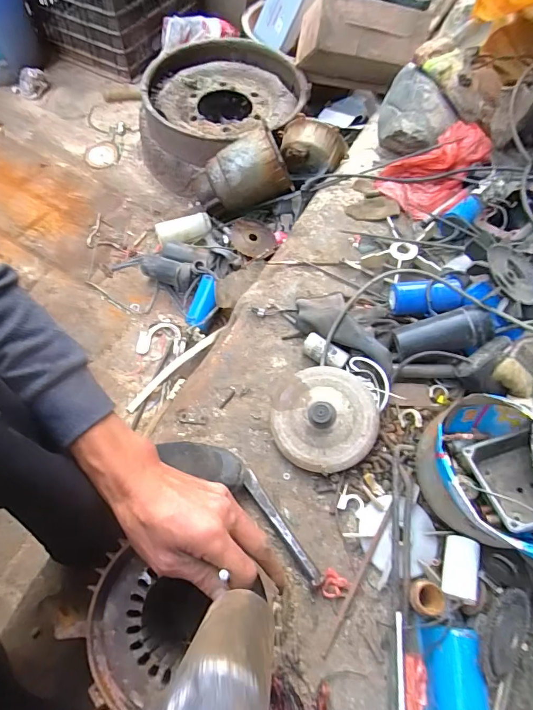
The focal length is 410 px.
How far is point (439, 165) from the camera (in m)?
0.736
